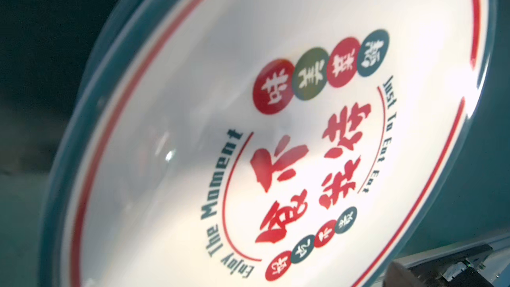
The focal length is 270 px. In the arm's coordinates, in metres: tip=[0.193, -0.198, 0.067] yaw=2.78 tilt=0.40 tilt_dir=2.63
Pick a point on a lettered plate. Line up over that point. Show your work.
Lettered plate: at (262, 140)
Where the gripper would land: (210, 190)
Error right in the picture ≈ 0.027 m
Error up in the picture ≈ 0.019 m
Picture right, in the arm's axes = (cos(yaw), sin(yaw)) = (cos(2.78), sin(2.78)) = (-0.935, 0.354)
Picture up, in the arm's axes = (-sin(yaw), cos(yaw)) = (-0.354, -0.935)
Move = error right * picture right + error up * picture up = 0.027 * (-0.935, 0.354) + 0.019 * (-0.354, -0.935) = (-0.032, -0.008) m
New position = tip + move = (0.193, -0.198) + (-0.032, -0.008) = (0.161, -0.206) m
Length of the move = sqrt((-0.032)^2 + (-0.008)^2) = 0.033 m
Already lined up (within 0.02 m)? 0.033 >= 0.02, so no
